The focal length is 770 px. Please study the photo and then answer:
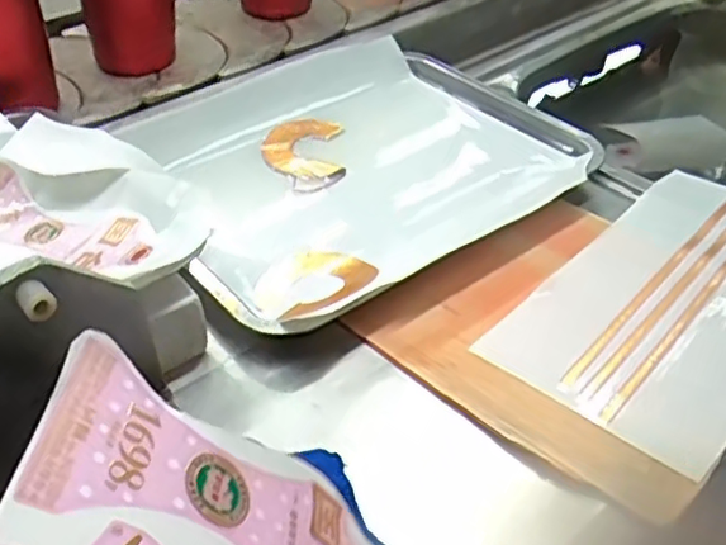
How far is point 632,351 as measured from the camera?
47.6 centimetres

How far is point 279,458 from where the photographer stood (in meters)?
0.294

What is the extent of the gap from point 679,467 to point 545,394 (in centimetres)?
7.9

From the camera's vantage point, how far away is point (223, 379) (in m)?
0.480

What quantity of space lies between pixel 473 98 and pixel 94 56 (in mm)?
362

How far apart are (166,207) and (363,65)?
322 millimetres

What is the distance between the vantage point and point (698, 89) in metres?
0.924

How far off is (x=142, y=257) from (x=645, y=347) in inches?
12.31

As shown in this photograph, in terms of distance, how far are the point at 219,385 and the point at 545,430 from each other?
196 mm

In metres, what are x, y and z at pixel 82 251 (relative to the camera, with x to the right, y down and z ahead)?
(-0.177, -0.013, 0.479)

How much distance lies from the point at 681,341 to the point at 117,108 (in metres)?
0.484

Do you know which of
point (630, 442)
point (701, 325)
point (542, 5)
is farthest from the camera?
point (542, 5)

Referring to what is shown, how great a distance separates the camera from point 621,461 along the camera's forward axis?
41.4 cm

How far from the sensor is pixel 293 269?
54.2cm

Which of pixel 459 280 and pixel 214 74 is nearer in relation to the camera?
pixel 459 280

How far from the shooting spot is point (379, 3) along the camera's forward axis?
86.6 cm

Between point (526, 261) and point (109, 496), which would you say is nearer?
point (109, 496)

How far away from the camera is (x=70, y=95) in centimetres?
69.0

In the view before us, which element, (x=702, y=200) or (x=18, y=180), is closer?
(x=18, y=180)

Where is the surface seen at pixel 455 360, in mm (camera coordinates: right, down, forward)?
(57, 54, 476)

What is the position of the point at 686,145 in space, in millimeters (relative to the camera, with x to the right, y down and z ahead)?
(321, -127, 775)

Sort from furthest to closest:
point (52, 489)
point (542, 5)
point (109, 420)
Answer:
point (542, 5) → point (109, 420) → point (52, 489)

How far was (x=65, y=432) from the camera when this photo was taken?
231 mm
